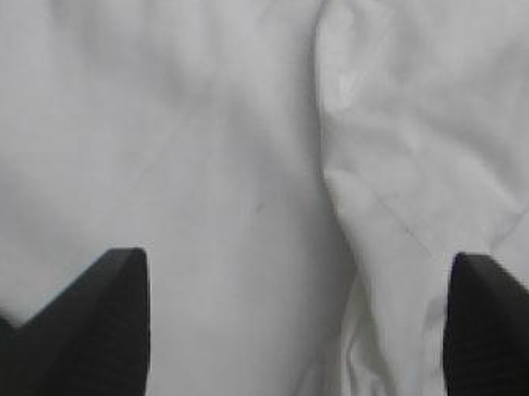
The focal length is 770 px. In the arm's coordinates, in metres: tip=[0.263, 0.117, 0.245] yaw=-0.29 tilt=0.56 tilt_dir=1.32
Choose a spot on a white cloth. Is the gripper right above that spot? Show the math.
White cloth: at (307, 30)
Going straight down, the gripper lands at: (300, 279)
Offset right in the image ≈ 0.002 m
Offset up in the image ≈ 0.095 m
Image right, in the arm's axes = (cos(yaw), sin(yaw)) = (cos(-0.29), sin(-0.29)) = (0.958, -0.286)
Image up, in the arm's axes = (-sin(yaw), cos(yaw)) = (0.286, 0.958)
Move = offset right × image right + offset up × image up = 0.002 × (0.958, -0.286) + 0.095 × (0.286, 0.958) = (0.029, 0.090) m
Goal = tip + move = (0.263, 0.117) + (0.029, 0.090) = (0.292, 0.207) m
Distance to move = √(0.029² + 0.090²) = 0.095 m
Lined up (within 0.02 m)? 0.095 ≥ 0.02, so no
